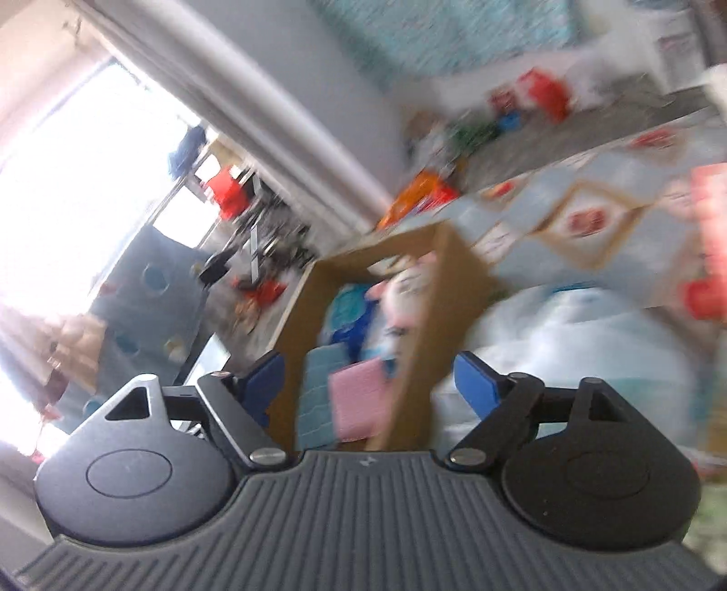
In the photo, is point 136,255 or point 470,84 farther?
point 136,255

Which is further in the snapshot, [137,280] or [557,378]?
[137,280]

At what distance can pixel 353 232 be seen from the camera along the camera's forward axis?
1.908 m

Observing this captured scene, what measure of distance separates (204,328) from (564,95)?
270.5 centimetres

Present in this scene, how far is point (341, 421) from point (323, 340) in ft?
0.515

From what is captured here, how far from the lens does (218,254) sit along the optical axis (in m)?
2.038

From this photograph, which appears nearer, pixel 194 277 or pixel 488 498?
pixel 488 498

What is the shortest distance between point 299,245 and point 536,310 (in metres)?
1.839

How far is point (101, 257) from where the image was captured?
1.975 m

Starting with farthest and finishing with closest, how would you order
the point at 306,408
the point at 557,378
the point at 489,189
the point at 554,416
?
the point at 489,189
the point at 306,408
the point at 557,378
the point at 554,416

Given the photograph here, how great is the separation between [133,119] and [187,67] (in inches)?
54.72

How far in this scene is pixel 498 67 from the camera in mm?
1397

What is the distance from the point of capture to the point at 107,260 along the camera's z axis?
2.009 m

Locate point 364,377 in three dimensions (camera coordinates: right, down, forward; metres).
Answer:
(-0.004, 0.133, 0.451)

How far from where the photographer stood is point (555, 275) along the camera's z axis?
0.396 meters

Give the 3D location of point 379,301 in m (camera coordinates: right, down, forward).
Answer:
(0.019, 0.036, 0.562)

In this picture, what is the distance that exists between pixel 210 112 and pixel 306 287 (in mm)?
1367

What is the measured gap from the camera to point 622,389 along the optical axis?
0.574ft

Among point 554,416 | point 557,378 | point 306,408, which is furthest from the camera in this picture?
point 306,408

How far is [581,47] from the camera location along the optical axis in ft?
3.580

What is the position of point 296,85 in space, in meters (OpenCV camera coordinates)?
(-0.336, -0.906, 1.400)

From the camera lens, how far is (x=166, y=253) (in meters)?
2.212

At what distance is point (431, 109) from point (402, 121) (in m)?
0.194
